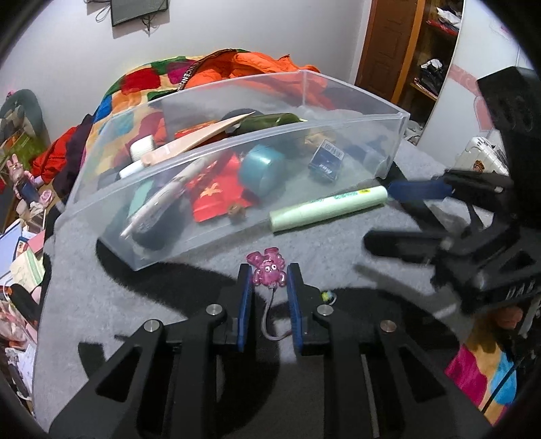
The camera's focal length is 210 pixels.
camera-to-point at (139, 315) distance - 11cm
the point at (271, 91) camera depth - 23cm
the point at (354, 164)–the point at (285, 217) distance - 7cm
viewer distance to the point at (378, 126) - 13cm
